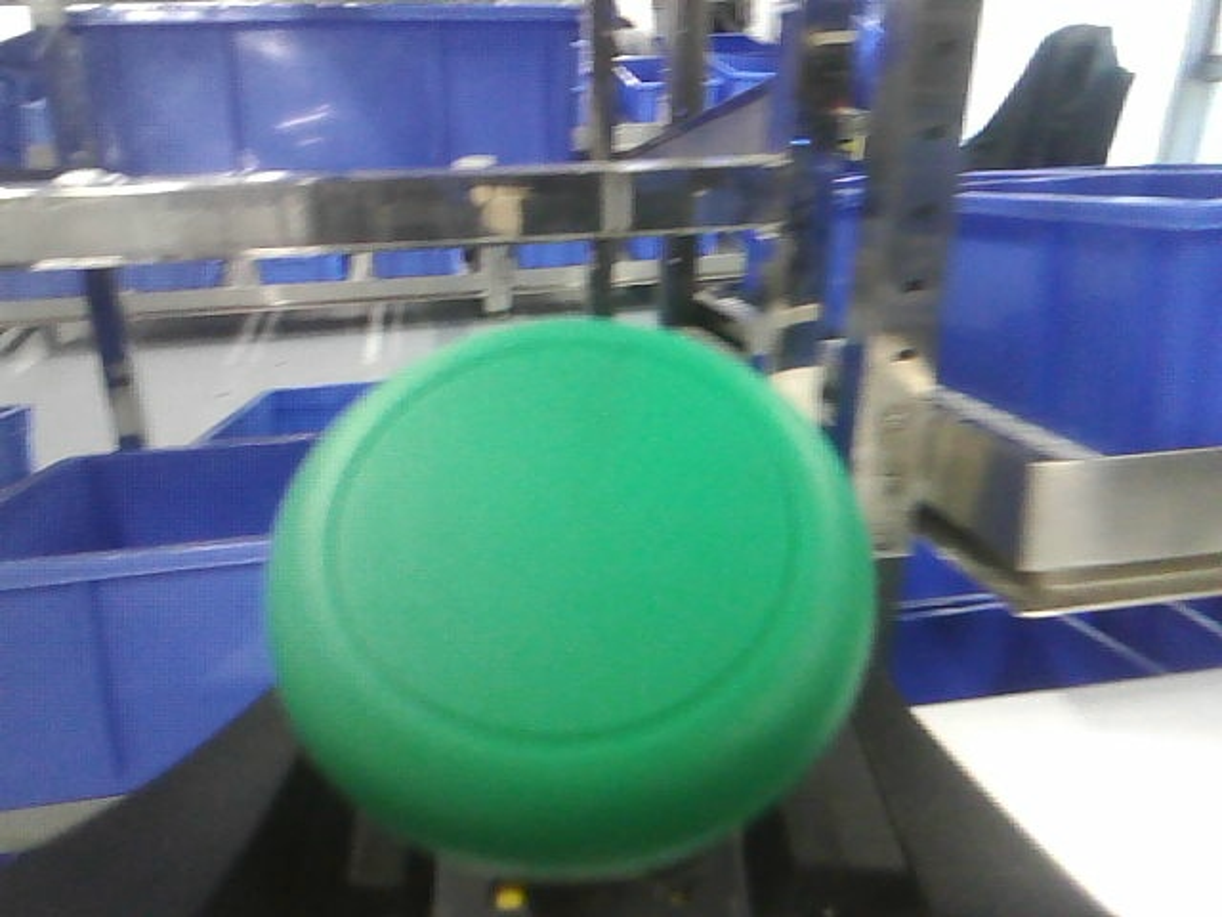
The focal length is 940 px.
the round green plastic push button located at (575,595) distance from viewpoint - 7 cm
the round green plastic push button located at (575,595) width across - 5 cm
